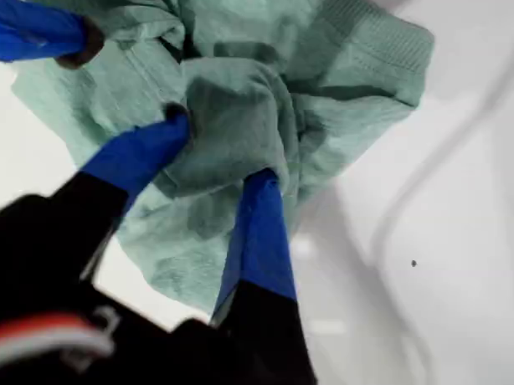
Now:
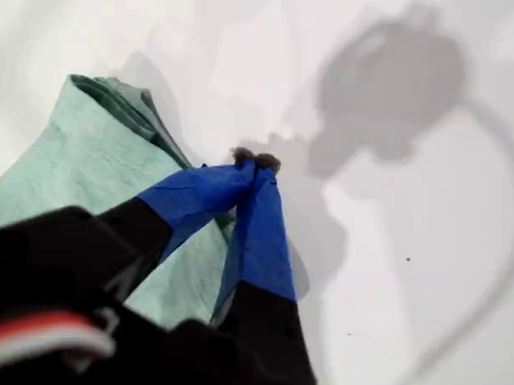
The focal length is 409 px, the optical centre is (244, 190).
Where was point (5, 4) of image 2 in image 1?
out of view
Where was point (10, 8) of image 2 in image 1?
out of view
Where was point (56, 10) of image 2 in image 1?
out of view
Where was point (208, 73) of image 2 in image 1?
out of view
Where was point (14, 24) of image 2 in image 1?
out of view
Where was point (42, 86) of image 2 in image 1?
out of view
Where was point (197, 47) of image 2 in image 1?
out of view
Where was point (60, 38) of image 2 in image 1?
out of view
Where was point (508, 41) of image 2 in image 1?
out of view
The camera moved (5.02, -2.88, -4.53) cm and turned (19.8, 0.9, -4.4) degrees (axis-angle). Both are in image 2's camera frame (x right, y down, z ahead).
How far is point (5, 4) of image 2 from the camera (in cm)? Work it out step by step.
Match in image 1: out of view, so can't triangulate
Depth by eye ≈ 32.8 cm
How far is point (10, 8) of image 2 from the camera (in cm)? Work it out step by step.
Match in image 1: out of view, so can't triangulate
Depth by eye ≈ 32.5 cm
